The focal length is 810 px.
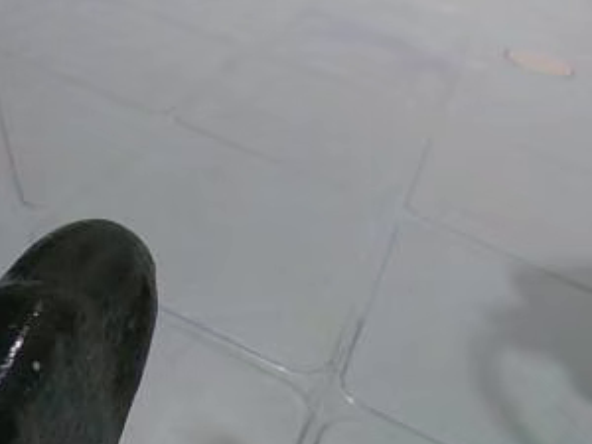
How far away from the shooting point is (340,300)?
0.258 m

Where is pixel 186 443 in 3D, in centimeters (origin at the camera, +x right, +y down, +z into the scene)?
(-2.6, 5.3, 19.7)

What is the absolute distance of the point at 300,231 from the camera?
29.1 cm

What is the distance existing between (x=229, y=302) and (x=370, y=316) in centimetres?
4.4

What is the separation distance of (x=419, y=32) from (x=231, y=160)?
26.6cm

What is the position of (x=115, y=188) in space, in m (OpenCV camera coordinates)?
(-0.064, -0.012, 0.296)

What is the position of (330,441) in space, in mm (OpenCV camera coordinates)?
(9, 55, 205)

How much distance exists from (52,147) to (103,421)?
0.243m

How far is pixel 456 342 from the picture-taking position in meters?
0.250

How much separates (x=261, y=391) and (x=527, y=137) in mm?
254

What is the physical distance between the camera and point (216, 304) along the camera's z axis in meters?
0.245

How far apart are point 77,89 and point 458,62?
0.249 metres

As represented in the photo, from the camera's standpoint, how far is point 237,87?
0.401 metres

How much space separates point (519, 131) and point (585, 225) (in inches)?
3.87

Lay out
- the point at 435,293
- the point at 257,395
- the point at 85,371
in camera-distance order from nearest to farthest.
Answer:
the point at 85,371 → the point at 257,395 → the point at 435,293

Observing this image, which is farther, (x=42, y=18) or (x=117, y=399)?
(x=42, y=18)

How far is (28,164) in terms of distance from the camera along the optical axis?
300mm

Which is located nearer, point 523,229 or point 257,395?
point 257,395

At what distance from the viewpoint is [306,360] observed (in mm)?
231

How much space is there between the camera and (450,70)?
490 mm

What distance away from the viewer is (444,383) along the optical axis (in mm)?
231

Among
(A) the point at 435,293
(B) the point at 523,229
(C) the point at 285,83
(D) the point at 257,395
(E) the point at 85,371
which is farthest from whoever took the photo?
(C) the point at 285,83

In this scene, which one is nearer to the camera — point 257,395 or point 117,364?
point 117,364
